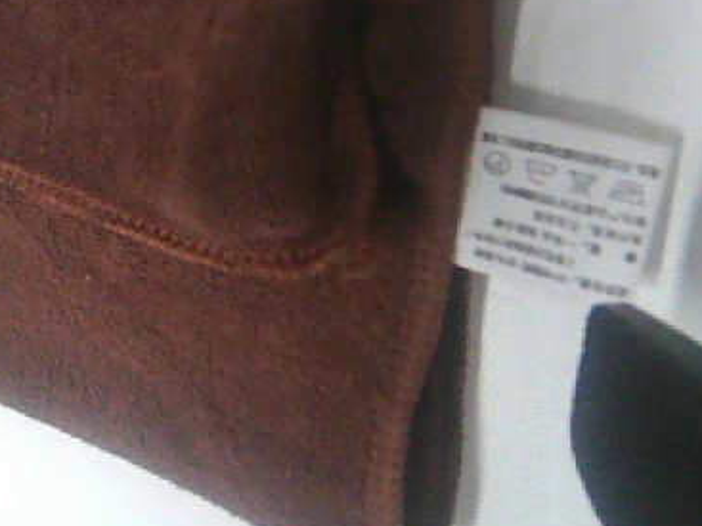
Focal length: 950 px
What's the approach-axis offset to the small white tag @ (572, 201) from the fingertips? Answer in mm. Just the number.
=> 32
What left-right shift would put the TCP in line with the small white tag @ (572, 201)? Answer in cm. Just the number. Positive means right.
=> +5.4
